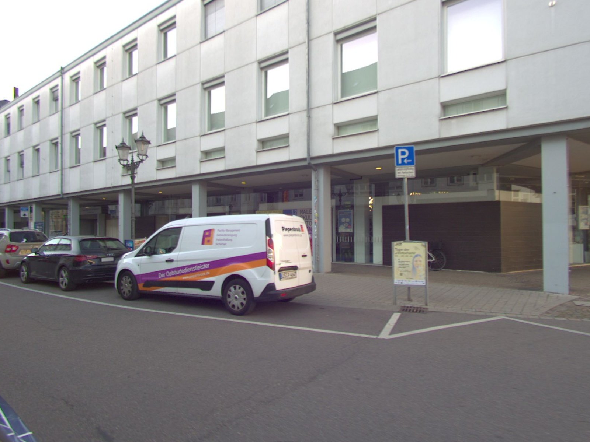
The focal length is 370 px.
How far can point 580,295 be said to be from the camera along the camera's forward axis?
26.5 feet

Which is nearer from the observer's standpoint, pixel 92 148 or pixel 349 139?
pixel 349 139

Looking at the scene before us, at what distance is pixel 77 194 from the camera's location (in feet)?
72.7

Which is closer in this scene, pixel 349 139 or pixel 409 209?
pixel 349 139

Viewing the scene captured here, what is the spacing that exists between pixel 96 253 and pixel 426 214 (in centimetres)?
1025

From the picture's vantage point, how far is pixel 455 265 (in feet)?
39.7

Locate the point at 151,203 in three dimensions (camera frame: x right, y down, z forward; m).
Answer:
(-9.70, -1.17, 24.70)

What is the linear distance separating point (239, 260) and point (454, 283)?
242 inches

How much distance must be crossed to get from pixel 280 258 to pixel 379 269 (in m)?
7.49

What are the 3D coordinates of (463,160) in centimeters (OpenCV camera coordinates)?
(506, -178, 1116)

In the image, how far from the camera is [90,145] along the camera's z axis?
21.0m

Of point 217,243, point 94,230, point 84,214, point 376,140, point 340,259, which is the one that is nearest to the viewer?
point 217,243

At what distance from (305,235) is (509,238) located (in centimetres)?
777

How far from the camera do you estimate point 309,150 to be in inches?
464

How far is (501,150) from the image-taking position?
10000 millimetres

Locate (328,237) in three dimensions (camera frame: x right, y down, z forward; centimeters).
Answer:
(109, 53, 1213)

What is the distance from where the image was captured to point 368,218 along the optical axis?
577 inches

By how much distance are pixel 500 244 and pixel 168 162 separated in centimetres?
1387

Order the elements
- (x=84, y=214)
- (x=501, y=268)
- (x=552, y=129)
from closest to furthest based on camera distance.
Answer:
(x=552, y=129), (x=501, y=268), (x=84, y=214)

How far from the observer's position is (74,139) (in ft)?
75.2

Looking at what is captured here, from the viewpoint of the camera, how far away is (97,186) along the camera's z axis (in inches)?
800

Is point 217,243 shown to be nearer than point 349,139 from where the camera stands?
Yes

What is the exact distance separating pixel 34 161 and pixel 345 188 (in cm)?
2344
